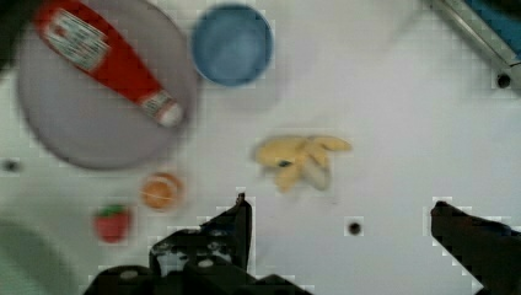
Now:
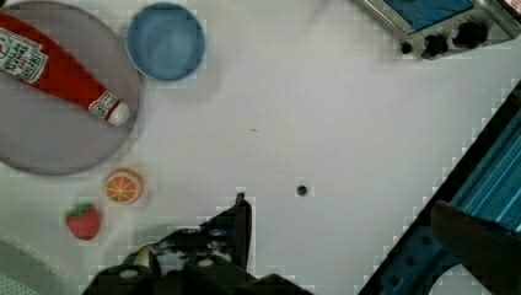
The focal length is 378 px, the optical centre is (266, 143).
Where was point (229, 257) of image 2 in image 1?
on the gripper
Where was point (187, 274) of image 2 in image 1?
on the gripper
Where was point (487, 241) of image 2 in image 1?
on the gripper
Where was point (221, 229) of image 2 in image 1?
on the gripper
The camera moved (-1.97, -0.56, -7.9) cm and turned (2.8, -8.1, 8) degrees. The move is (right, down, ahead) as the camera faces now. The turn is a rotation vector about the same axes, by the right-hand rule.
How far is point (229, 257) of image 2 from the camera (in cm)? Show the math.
Same point in image 1: it moves with the camera, so can't triangulate
Depth ≈ 10.8 cm
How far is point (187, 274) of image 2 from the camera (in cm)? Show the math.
Same point in image 1: it moves with the camera, so can't triangulate
Depth ≈ 9.8 cm
